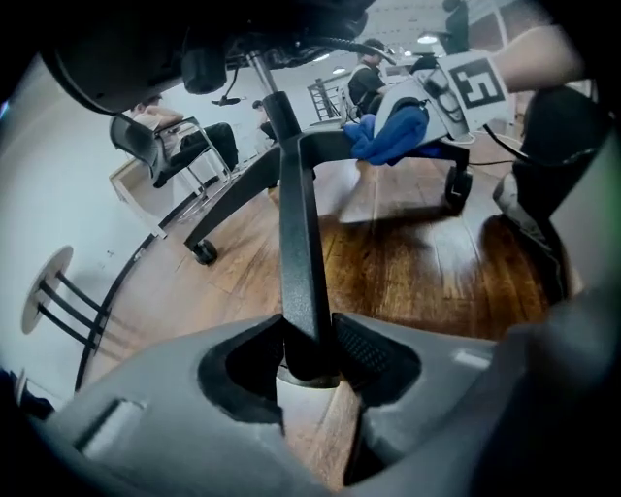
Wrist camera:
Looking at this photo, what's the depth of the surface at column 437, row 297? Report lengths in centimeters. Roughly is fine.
Somewhere near 14 centimeters.
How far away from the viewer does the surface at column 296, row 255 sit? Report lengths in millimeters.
Roughly 121 millimeters.
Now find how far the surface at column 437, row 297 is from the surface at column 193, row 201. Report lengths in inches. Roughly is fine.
Roughly 101 inches.
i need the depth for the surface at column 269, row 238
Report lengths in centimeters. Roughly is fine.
Close to 33 centimeters.
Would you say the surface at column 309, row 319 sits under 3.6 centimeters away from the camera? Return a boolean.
false
